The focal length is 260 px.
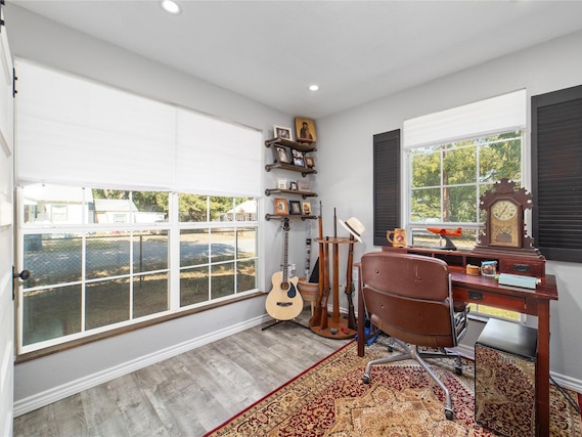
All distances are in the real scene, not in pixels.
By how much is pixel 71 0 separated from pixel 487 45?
2909 mm

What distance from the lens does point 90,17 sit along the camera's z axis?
1.80m

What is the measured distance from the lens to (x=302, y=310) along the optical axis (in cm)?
322

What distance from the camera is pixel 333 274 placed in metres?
2.89

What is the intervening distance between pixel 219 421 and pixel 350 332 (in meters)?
1.51

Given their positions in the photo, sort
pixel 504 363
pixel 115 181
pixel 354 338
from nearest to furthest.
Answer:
pixel 504 363
pixel 115 181
pixel 354 338

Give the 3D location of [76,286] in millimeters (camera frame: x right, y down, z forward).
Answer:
(-1595, 503, 1992)

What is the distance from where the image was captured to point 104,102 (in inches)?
80.0

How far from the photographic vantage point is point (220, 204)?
281 cm

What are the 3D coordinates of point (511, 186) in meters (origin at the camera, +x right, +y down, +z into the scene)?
(1.62, -0.23, 1.84)

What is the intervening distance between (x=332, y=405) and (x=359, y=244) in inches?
70.0

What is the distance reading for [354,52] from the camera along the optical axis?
82.2 inches

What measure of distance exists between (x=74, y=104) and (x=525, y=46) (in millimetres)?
3421

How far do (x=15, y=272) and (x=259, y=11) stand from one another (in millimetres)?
2255

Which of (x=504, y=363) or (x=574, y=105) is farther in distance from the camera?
(x=574, y=105)

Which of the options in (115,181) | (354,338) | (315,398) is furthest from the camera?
(354,338)

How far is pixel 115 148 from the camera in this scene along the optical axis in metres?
2.08

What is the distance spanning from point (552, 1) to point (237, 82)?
2.39m

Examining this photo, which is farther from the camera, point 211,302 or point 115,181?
point 211,302

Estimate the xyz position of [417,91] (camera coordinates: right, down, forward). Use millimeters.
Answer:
(1292, -1287, 2588)

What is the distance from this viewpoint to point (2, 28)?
3.74ft

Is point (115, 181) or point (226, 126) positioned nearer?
point (115, 181)

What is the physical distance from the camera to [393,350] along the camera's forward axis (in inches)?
91.6
